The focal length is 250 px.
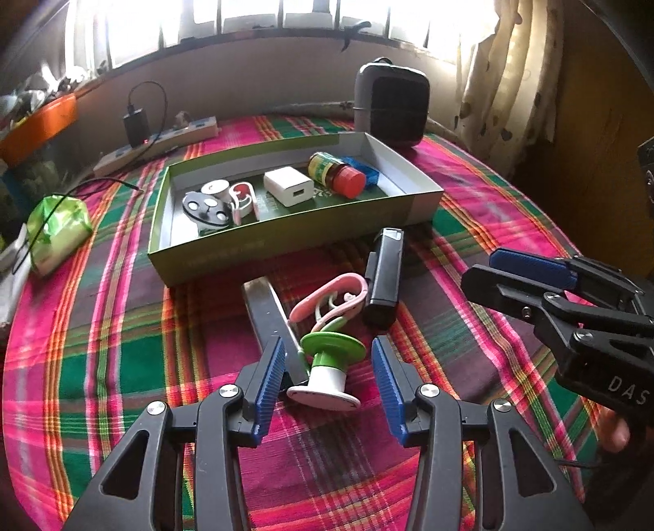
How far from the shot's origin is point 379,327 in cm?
14.6

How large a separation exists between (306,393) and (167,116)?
0.63 m

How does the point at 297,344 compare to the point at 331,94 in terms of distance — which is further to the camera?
the point at 331,94

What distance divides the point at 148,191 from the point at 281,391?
0.943 ft

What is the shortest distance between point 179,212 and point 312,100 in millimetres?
480

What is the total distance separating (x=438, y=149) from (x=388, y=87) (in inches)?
6.43

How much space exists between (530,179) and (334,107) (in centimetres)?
83.9

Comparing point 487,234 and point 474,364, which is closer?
point 474,364

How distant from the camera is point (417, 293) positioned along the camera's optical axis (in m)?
0.17

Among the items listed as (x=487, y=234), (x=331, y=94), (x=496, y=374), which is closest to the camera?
(x=496, y=374)

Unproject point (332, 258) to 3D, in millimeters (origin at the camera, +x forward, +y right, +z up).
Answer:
(184, 5, 14)

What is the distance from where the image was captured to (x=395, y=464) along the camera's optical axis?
0.321 ft

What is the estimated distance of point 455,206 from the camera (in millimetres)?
247

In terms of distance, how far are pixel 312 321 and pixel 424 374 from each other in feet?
0.24

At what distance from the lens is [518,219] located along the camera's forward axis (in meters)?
0.25

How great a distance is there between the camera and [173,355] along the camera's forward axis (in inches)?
5.03

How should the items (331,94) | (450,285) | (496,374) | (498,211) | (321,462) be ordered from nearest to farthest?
(321,462), (496,374), (450,285), (498,211), (331,94)

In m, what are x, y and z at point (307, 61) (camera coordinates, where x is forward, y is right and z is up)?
(0.425, -0.044, 0.506)

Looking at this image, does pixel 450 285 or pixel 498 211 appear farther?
pixel 498 211

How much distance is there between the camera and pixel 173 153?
0.32 metres

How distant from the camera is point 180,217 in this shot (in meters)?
0.21

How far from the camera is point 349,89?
0.51 m

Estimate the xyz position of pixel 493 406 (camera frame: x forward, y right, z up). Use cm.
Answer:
(6.2, 5.6, -4.3)
